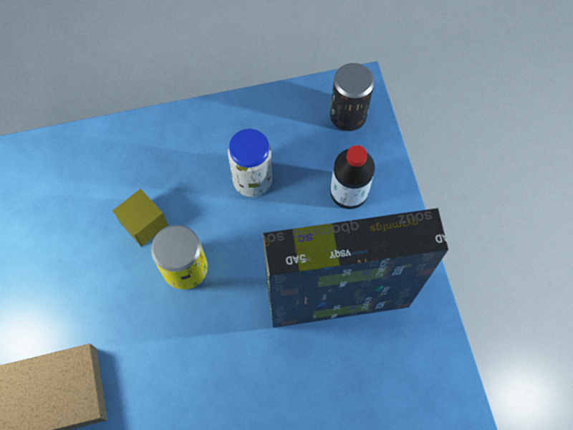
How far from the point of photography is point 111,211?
1.18 meters

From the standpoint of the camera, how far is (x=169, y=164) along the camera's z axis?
3.985ft

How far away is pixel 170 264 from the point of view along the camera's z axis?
40.72 inches

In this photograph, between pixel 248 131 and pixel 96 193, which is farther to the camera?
pixel 96 193

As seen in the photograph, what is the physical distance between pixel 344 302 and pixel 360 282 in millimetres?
97

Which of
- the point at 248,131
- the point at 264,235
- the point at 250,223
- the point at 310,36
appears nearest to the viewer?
the point at 264,235

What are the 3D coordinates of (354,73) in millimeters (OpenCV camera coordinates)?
(110, -231, 1140)

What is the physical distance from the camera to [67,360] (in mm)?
1049

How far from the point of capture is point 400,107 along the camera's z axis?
2.11 metres

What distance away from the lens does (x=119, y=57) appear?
85.52 inches

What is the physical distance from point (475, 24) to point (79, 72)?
1.25 metres

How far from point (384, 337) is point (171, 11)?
1.50 meters

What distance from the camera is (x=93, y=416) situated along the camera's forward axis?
3.346ft

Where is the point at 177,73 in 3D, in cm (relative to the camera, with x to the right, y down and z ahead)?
(-33.6, -43.5, 215.2)

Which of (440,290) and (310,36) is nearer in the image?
(440,290)

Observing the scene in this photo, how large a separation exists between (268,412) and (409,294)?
0.918ft

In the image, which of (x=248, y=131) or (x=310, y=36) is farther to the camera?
(x=310, y=36)

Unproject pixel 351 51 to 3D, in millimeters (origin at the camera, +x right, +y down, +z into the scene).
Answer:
(202, -508, 2181)

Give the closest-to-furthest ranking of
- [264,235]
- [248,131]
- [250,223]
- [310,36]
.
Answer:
1. [264,235]
2. [248,131]
3. [250,223]
4. [310,36]

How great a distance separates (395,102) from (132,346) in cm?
128.7

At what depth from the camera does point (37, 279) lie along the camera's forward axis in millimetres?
1140

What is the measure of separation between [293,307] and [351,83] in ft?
1.25

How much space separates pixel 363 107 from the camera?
3.834ft
